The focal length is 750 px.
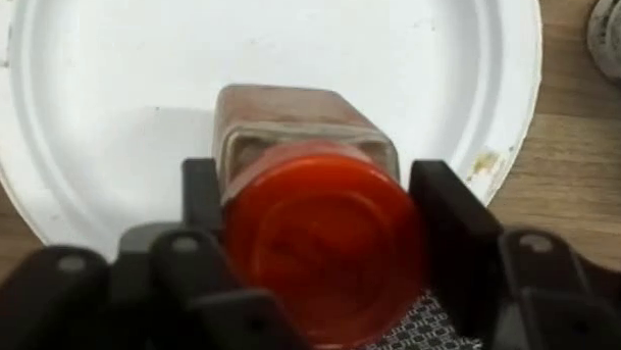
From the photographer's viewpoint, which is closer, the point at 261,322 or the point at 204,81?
the point at 261,322

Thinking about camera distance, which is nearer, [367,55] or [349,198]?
[349,198]

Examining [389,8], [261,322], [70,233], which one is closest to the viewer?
[261,322]

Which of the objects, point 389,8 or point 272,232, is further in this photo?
point 389,8

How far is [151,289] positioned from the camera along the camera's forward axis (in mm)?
120

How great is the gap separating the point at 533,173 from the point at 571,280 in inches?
8.99

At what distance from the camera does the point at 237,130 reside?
0.602 ft

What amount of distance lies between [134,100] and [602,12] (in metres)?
0.193

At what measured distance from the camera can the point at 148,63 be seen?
0.294 meters

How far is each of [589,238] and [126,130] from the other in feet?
0.683

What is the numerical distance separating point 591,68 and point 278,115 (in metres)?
0.193

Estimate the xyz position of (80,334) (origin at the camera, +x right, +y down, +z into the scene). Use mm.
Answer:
(-34, 24, 109)

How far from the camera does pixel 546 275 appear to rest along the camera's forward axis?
4.92 inches

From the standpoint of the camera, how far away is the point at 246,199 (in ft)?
0.502

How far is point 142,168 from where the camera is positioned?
304mm

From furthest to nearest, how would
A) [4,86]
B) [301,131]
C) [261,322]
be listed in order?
[4,86]
[301,131]
[261,322]

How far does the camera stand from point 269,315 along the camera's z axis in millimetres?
101

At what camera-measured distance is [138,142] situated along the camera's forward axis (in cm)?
30.1

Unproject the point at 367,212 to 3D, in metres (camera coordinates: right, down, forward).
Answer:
(0.011, 0.007, 0.157)

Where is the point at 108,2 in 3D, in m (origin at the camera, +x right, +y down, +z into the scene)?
(-0.079, -0.068, 0.284)

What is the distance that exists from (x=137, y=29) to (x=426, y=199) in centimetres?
16.8

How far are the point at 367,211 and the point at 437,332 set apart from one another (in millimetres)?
158

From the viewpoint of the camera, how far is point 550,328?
0.345ft
